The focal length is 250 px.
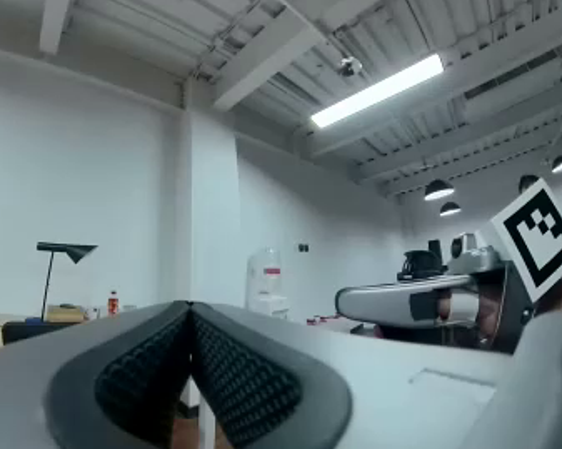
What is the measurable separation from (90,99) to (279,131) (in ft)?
8.121

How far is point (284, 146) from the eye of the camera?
11.164 feet

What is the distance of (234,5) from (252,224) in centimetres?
210.0

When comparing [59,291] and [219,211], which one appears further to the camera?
[219,211]

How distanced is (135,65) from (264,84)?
4.578ft

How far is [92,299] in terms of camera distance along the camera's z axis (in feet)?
4.598

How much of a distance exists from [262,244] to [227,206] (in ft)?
2.624

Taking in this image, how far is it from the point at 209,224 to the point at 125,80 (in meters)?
1.481

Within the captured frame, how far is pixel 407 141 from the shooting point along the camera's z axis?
14.792 feet

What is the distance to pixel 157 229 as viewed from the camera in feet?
6.111

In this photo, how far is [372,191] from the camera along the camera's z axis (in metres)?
6.067

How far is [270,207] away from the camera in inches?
119.53

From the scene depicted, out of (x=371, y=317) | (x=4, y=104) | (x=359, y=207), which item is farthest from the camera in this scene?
(x=359, y=207)

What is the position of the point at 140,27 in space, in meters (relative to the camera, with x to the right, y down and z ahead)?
(-1.033, -1.622, 1.421)

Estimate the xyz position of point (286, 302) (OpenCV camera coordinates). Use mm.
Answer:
(68, 768, 2558)

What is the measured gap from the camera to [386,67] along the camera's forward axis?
2531 millimetres

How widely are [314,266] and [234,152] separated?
200.0cm

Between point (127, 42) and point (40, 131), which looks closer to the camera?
point (40, 131)

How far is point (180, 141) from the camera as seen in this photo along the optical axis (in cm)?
207.5

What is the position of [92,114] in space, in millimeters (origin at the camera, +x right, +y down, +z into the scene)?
(-1437, -855, 1445)

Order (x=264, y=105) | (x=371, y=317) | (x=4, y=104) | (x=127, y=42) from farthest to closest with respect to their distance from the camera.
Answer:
(x=264, y=105) > (x=127, y=42) > (x=4, y=104) > (x=371, y=317)

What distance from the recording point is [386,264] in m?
6.104

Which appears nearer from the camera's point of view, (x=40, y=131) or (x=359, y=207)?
(x=40, y=131)
